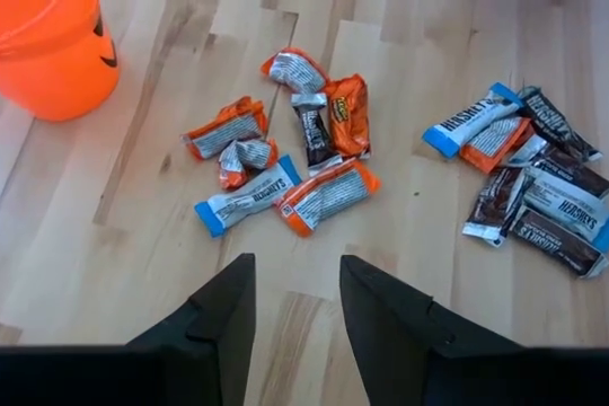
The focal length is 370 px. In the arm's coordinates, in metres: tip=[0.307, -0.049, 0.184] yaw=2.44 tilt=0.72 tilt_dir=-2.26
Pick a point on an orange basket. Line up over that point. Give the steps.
Orange basket: at (26, 51)
Where the gripper would land: (282, 318)
Offset right in the image ≈ -0.181 m
Offset up in the image ≈ 0.172 m
Image right, in the arm's axes = (cos(yaw), sin(yaw)) = (cos(2.44), sin(2.44)) = (-0.764, 0.645)
Image up, in the arm's axes = (-sin(yaw), cos(yaw)) = (-0.645, -0.764)
Move = offset right × image right + offset up × image up = -0.181 × (-0.764, 0.645) + 0.172 × (-0.645, -0.764) = (0.027, -0.248) m
New position = tip + move = (0.307, -0.049) + (0.027, -0.248) = (0.334, -0.297) m
Distance to move = √(0.027² + (-0.248)²) = 0.249 m
Lined up before the move (within 0.02 m)? 0.249 ≥ 0.02, so no
